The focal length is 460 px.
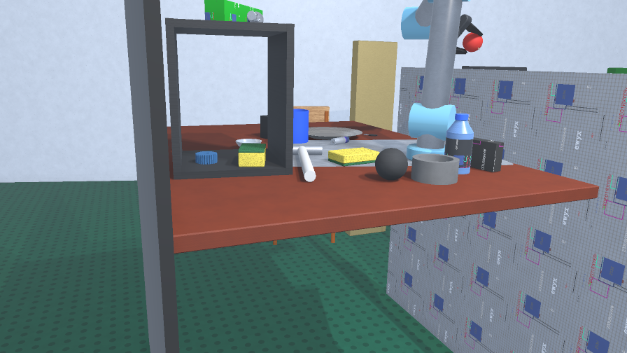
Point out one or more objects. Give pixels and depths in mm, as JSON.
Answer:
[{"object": "box", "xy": [486, 155], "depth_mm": 1099}, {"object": "sponge", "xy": [252, 155], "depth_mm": 1016}, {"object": "hammer", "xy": [306, 160], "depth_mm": 1060}]

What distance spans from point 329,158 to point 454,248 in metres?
0.897

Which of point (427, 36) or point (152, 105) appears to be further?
point (427, 36)

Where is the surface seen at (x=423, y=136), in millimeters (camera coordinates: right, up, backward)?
(287, 105, -1186)

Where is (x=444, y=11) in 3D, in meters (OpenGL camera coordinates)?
(0.329, 0.413, -1.142)

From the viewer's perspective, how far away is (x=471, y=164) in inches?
44.78

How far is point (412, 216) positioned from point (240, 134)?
2.986 ft

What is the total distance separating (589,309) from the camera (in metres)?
1.294

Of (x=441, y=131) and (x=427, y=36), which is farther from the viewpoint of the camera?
(x=427, y=36)

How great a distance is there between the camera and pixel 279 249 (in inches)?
112.52

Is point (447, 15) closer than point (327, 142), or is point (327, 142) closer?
point (447, 15)

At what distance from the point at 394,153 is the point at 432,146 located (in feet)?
0.845

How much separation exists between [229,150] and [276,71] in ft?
0.859

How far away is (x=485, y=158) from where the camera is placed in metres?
1.102

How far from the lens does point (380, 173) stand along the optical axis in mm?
981

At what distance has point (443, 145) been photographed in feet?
3.915

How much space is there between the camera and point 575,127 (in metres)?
1.293

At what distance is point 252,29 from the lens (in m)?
0.932
